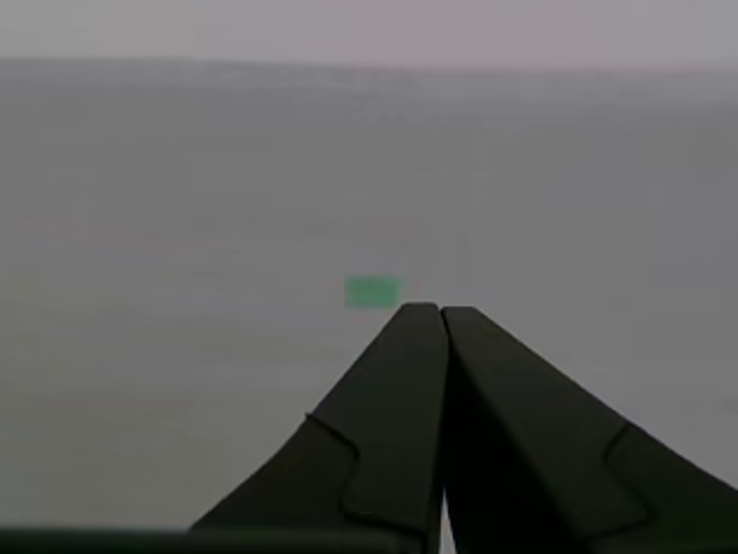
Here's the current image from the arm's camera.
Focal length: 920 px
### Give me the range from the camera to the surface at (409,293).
Close to 48.5 cm.

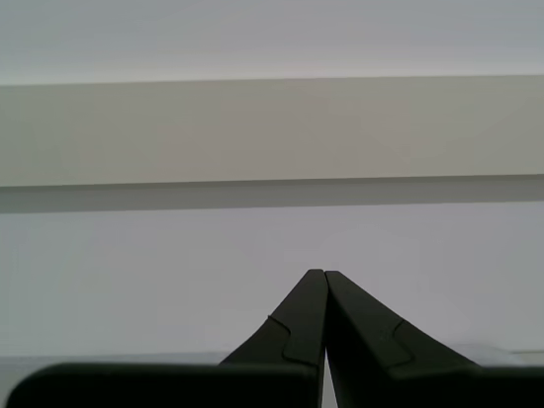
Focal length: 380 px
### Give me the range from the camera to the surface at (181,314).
Close to 54.5 cm.

